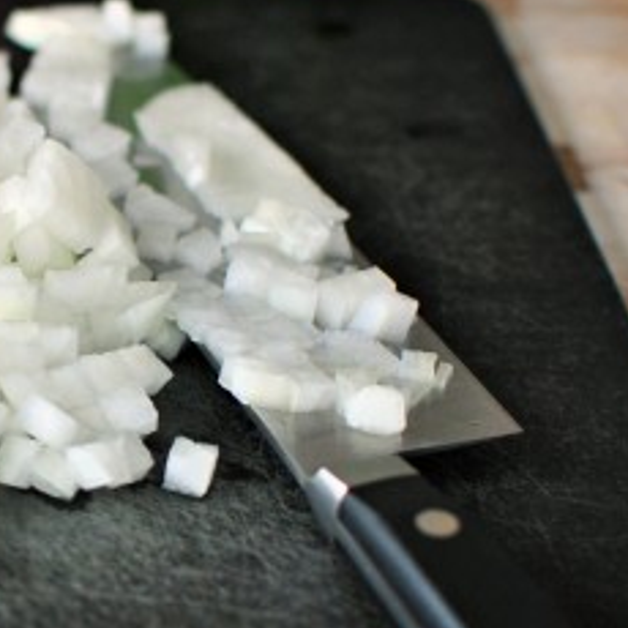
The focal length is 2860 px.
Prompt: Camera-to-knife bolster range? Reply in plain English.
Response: The camera is separated from the knife bolster by 58.4 cm.

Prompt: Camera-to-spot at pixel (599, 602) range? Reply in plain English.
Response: The camera is separated from the spot at pixel (599, 602) by 58.6 cm.

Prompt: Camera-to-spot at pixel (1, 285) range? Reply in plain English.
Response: The camera is separated from the spot at pixel (1, 285) by 62.9 cm.

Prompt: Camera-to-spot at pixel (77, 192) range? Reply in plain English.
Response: The camera is separated from the spot at pixel (77, 192) by 65.2 cm.

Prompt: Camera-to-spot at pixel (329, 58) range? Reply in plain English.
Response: The camera is separated from the spot at pixel (329, 58) by 75.7 cm.

